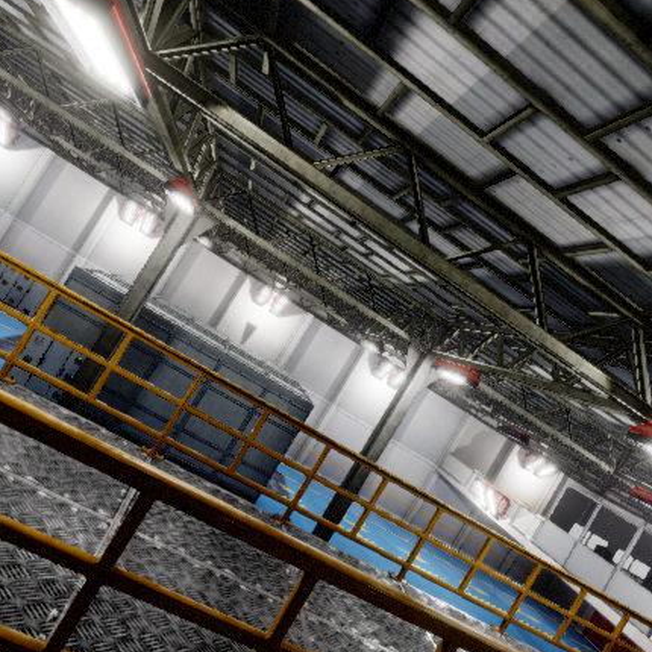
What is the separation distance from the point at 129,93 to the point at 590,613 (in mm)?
36209

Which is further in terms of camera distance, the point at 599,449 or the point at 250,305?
the point at 250,305

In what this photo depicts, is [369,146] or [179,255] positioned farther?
[179,255]

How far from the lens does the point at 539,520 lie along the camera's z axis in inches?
822

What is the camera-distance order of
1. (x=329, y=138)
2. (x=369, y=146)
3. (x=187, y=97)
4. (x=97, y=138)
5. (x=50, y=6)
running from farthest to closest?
(x=97, y=138) → (x=329, y=138) → (x=369, y=146) → (x=187, y=97) → (x=50, y=6)

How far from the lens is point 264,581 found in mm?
4900

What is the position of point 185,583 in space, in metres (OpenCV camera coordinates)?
(-1.20, 2.22, 4.14)

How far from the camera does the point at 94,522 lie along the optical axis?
425 cm

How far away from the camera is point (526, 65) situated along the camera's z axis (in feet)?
12.2

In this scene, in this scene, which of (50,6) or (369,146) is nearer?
(50,6)

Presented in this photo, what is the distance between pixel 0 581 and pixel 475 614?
23.2 meters

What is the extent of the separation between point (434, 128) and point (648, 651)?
17576mm

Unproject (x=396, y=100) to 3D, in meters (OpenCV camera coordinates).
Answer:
(0.76, -2.38, 5.20)

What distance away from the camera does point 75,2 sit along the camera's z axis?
135 inches

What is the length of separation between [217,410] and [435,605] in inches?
506

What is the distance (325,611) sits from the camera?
16.4 feet

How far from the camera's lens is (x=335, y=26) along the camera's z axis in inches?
178

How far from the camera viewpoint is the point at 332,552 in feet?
21.9

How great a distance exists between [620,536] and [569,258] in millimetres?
32220

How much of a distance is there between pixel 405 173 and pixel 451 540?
3015 centimetres

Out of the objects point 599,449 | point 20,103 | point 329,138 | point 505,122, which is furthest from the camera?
point 20,103

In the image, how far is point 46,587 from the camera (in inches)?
128

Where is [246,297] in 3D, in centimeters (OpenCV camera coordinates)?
(-450, -156, 2788)
